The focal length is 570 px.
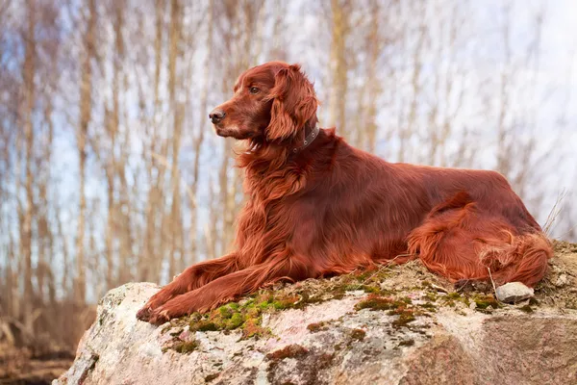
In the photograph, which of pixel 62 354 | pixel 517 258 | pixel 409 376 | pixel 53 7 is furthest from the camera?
pixel 53 7

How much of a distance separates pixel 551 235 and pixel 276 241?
8.11 feet

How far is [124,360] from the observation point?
3.77 metres

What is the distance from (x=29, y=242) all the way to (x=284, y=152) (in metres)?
12.6

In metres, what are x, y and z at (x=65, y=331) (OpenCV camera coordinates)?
(-5.41, 3.38, 13.96)

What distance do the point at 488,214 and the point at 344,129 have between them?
8506 mm

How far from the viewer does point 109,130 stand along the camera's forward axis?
44.4ft

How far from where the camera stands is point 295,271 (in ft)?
12.1

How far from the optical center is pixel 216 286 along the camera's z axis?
370 centimetres

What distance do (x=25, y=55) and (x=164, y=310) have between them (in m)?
13.2

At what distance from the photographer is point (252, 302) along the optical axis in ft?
11.7

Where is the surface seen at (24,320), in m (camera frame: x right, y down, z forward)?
(-6.79, 3.30, 14.79)

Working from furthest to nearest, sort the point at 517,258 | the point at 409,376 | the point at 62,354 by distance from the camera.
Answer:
the point at 62,354
the point at 517,258
the point at 409,376

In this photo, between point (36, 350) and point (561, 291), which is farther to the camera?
point (36, 350)

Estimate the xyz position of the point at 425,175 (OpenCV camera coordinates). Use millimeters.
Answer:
(995, -122, 4172)

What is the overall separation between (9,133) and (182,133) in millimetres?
6804

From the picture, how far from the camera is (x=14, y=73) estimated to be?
1567 centimetres

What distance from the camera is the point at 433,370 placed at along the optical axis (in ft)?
9.04

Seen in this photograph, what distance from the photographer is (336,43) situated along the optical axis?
1162cm

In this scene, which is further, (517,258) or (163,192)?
(163,192)

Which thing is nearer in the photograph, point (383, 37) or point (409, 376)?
point (409, 376)

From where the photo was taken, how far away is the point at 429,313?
3.12 m

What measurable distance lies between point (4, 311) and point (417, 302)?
48.6ft
